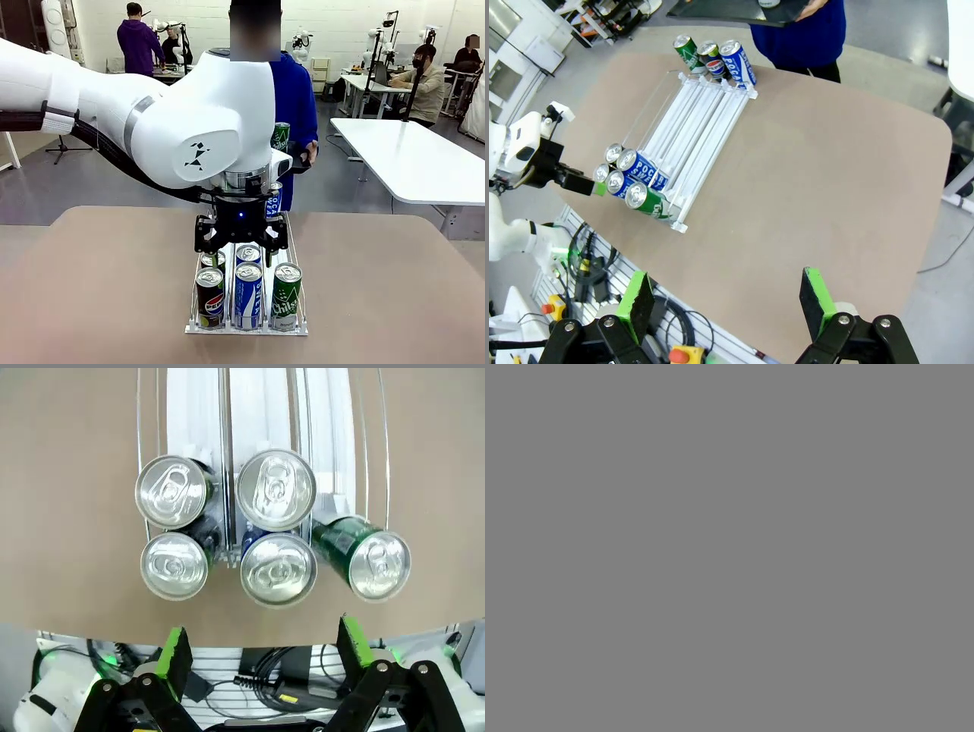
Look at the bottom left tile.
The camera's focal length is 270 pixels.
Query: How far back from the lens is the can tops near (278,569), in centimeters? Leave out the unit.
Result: 17.8
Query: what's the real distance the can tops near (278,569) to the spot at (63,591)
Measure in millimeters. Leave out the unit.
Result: 336
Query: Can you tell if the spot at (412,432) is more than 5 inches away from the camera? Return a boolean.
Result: True
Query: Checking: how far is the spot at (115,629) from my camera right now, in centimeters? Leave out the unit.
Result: 35.7
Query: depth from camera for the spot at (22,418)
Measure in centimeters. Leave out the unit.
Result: 27.7
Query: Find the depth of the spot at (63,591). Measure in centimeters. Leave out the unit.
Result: 34.5
